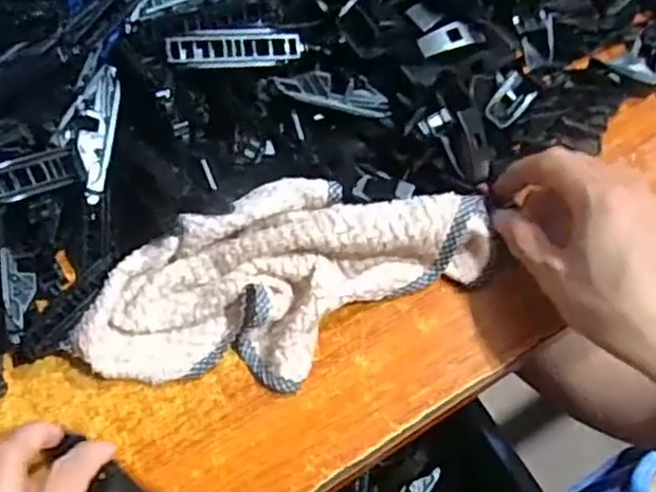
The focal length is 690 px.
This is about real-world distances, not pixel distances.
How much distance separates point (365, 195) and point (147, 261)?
128 mm

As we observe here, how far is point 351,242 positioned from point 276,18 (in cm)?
13.3

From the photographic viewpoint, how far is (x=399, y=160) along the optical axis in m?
0.401

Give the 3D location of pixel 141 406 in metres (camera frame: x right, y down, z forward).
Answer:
(-0.101, 0.087, 0.361)

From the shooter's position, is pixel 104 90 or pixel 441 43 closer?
pixel 104 90

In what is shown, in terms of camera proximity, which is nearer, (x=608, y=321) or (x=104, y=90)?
(x=608, y=321)

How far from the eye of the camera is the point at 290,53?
0.393 meters

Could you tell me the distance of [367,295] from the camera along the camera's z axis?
0.369 metres

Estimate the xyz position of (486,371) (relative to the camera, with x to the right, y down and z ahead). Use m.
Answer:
(0.082, 0.066, 0.361)

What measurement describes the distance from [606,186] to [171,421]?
244mm

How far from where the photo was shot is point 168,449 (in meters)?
0.349

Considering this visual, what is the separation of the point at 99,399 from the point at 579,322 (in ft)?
0.818

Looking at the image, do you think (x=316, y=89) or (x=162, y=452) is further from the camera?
(x=316, y=89)

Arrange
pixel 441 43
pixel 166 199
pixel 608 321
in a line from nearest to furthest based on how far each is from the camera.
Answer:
pixel 608 321 → pixel 166 199 → pixel 441 43

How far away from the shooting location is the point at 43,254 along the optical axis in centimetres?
38.7

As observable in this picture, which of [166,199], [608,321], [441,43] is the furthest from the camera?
[441,43]

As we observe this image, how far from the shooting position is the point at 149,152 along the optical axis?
1.179 ft

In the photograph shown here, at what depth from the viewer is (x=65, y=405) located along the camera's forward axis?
364 mm

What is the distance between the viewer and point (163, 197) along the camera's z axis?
358mm

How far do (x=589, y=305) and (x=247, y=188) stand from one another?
0.626 feet

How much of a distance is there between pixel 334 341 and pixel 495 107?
6.61 inches

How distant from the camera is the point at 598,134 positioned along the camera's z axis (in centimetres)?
42.1

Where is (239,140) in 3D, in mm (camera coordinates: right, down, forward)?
(-48, -56, 369)
